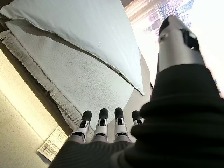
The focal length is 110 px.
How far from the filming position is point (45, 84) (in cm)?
50.3

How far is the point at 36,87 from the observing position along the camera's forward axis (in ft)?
1.713

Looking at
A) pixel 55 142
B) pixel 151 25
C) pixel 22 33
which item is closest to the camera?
pixel 22 33

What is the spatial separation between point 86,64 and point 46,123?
437 mm

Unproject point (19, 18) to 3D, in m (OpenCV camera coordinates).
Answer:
(-0.363, -0.269, 0.419)

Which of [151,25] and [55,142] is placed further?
[151,25]

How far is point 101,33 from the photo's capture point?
62.1 centimetres

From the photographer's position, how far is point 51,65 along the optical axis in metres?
0.499

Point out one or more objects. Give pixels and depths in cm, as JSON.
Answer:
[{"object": "duvet", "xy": [80, 31], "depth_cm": 51.3}]

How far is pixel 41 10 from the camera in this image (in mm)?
437

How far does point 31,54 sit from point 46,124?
0.416m

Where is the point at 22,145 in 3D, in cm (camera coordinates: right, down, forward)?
(-44.4, 29.1, 53.7)

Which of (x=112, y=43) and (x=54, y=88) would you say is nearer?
(x=54, y=88)

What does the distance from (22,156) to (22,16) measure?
2.058ft

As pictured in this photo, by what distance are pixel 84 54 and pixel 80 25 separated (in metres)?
0.132

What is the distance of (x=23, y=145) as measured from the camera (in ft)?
1.774

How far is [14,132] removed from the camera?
531 millimetres

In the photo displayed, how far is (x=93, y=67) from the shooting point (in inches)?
22.64
